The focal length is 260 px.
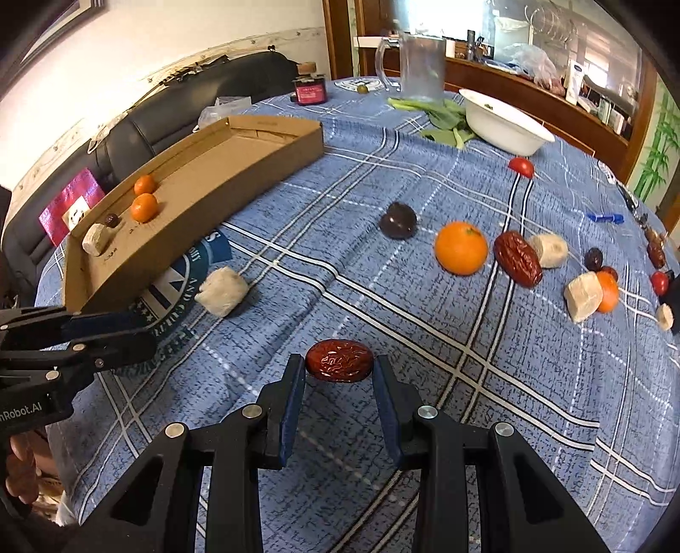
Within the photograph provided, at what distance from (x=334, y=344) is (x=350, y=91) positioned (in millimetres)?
560

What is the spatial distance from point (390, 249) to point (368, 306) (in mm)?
48

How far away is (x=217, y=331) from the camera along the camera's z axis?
5.87 inches

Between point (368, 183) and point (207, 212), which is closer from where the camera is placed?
point (207, 212)

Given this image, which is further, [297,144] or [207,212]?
[297,144]

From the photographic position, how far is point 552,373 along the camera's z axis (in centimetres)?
11.4

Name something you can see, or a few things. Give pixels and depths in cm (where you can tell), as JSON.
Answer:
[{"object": "white bowl", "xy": [503, 123], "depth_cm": 21.8}, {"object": "jar", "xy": [310, 90], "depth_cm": 36.7}, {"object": "red date", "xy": [338, 361], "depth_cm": 11.5}, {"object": "dark plum", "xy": [397, 220], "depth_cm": 17.0}, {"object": "tray", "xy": [204, 199], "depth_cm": 17.6}, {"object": "glass mug", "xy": [419, 66]}]

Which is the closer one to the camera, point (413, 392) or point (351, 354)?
point (413, 392)

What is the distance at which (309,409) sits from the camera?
0.122 metres

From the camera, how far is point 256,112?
1.250ft

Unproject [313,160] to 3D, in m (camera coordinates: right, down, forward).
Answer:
(-0.024, -0.141, 0.251)

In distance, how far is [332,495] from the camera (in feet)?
0.314

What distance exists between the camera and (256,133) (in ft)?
0.996

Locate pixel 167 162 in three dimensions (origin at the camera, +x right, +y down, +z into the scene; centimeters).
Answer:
(-24.1, -18.7, 28.1)

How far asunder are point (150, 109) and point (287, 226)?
117.4cm

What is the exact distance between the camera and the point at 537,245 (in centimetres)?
14.9

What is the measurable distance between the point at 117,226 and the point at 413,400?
14.32 inches

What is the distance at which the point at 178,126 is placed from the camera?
31.72 inches
